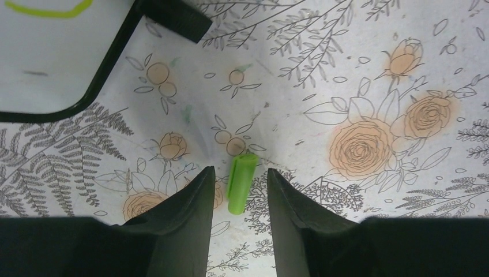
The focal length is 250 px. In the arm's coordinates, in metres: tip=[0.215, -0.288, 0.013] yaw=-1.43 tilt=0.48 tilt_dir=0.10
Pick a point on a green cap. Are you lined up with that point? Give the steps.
Green cap: at (245, 161)
Going straight down, the gripper lands at: (242, 172)
Offset right in the picture ≈ 0.002 m
Offset up in the picture ≈ 0.007 m
Picture right, in the arm's axes = (cos(yaw), sin(yaw)) = (cos(-1.43), sin(-1.43)) = (0.140, -0.990)
Picture up, in the arm's axes = (-sin(yaw), cos(yaw)) = (0.990, 0.140)
Move = offset right * picture right + offset up * picture up = 0.002 * (0.140, -0.990) + 0.007 * (0.990, 0.140) = (0.007, -0.001) m
New position = tip + move = (0.215, -0.288) + (0.007, -0.001) = (0.222, -0.289) m
Distance to move = sqrt(0.007^2 + (-0.001)^2) = 0.007 m
Lined up (within 0.02 m)? 0.007 < 0.02, so yes
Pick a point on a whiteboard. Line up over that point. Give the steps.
Whiteboard: at (58, 33)
Going straight down, the gripper lands at: (242, 172)
Offset right in the picture ≈ -0.069 m
Offset up in the picture ≈ 0.076 m
Picture right, in the arm's axes = (cos(yaw), sin(yaw)) = (cos(-1.43), sin(-1.43)) = (0.140, -0.990)
Picture up, in the arm's axes = (-sin(yaw), cos(yaw)) = (0.990, 0.140)
Move = offset right * picture right + offset up * picture up = -0.069 * (0.140, -0.990) + 0.076 * (0.990, 0.140) = (0.066, 0.079) m
New position = tip + move = (0.215, -0.288) + (0.066, 0.079) = (0.281, -0.209) m
Distance to move = sqrt(0.066^2 + 0.079^2) = 0.103 m
Lined up before the move (within 0.02 m)? 0.103 >= 0.02, so no
